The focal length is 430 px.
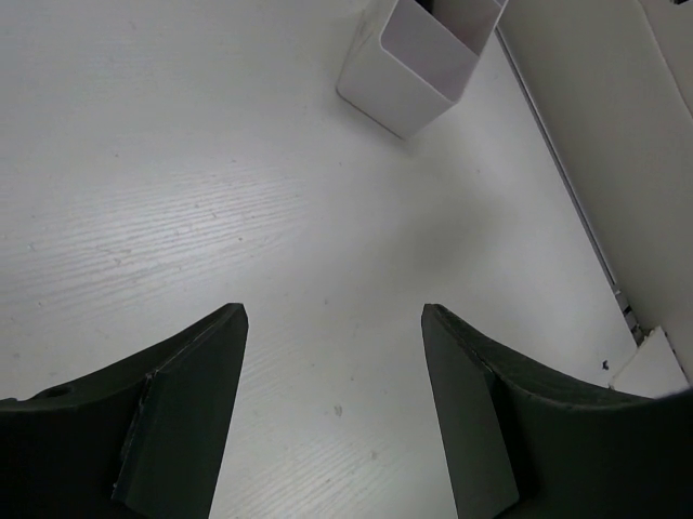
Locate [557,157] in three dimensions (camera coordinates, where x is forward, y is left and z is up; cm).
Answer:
(62.3, -30.7, 16.1)

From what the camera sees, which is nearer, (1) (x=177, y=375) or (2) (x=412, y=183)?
(1) (x=177, y=375)

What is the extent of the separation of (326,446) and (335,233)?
6.60 inches

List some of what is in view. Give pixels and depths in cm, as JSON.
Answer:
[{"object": "bench", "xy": [217, 195], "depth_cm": 31.2}]

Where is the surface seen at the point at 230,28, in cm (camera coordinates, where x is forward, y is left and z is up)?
(35.8, 10.2, 20.2)

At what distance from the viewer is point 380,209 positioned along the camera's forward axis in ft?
1.30

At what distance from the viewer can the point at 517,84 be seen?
0.60m

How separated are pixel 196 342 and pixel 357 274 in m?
0.26

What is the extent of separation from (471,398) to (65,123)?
0.982 feet

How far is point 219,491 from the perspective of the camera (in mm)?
260

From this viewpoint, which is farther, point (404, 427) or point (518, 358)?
point (404, 427)

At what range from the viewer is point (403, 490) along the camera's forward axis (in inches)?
12.97

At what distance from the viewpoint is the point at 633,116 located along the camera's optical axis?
1.872 feet

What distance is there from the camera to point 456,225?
17.62 inches

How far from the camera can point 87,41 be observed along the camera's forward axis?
290 millimetres

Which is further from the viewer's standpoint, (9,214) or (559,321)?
(559,321)

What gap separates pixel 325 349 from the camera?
326 mm

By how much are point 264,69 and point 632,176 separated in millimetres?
530
